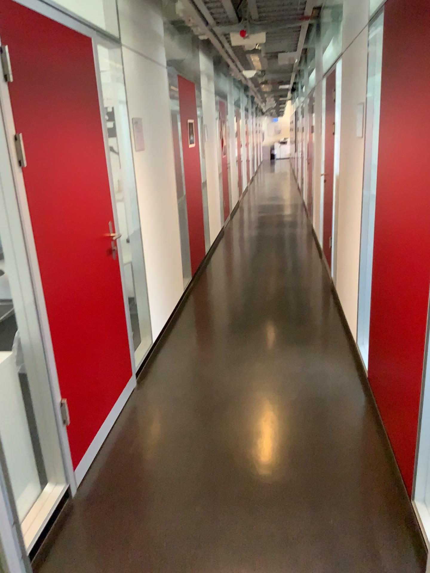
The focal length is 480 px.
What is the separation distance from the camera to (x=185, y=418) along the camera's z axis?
2.79m

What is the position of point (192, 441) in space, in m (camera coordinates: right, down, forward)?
(-0.12, 0.87, 2.58)

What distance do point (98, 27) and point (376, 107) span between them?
1.58 metres

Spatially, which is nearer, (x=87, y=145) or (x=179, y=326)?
(x=87, y=145)

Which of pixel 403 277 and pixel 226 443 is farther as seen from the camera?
pixel 226 443

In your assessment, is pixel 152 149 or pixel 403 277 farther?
pixel 152 149

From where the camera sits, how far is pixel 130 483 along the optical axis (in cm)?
229

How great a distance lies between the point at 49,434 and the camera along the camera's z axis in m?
2.09

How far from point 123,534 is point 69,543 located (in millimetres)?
218

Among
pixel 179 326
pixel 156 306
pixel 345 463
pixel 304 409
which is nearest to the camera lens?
pixel 345 463

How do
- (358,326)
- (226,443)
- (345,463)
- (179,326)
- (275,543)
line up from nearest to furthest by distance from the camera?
(275,543), (345,463), (226,443), (358,326), (179,326)

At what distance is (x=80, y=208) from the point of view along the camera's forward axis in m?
2.39

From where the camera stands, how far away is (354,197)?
3.21 meters

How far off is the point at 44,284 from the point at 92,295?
551 mm

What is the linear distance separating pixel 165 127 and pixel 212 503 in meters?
3.19

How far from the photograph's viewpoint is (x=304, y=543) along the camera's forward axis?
1895 mm

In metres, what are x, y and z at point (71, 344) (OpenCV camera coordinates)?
(-0.68, 0.31, 2.26)

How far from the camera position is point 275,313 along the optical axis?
4363 millimetres

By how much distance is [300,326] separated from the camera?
4.04 m

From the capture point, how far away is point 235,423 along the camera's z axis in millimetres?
2715

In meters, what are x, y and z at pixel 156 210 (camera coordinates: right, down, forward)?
(-0.47, -0.57, 3.90)

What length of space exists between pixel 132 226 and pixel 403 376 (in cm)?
198

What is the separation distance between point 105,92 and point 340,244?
201 centimetres
